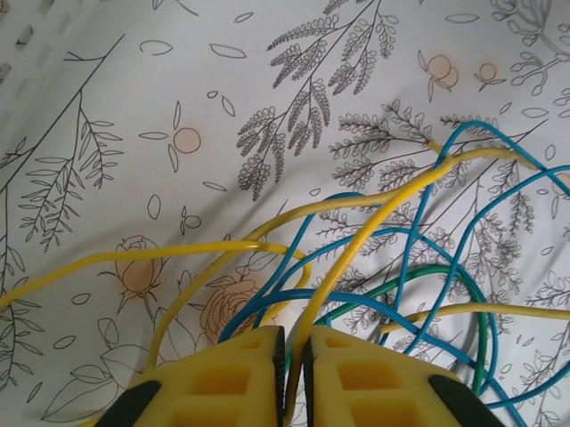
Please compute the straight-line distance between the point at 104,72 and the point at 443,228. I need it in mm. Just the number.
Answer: 135
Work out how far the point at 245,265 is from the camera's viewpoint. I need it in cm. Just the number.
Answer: 12.4
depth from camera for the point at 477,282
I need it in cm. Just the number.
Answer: 13.5
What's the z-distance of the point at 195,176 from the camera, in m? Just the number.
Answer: 0.121
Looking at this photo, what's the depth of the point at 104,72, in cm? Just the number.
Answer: 11.7
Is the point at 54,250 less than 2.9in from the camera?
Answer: No.
